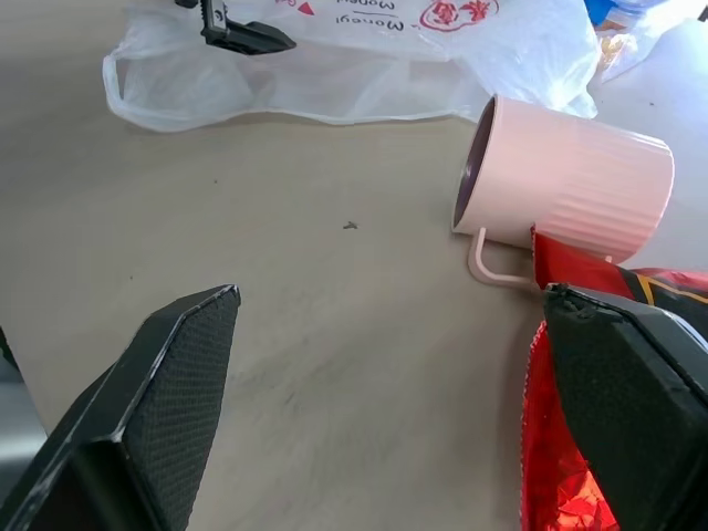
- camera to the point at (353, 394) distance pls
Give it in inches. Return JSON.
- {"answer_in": 7.8}
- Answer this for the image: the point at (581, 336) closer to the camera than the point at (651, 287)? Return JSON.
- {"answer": true}
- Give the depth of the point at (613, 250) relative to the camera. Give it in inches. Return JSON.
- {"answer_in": 9.4}
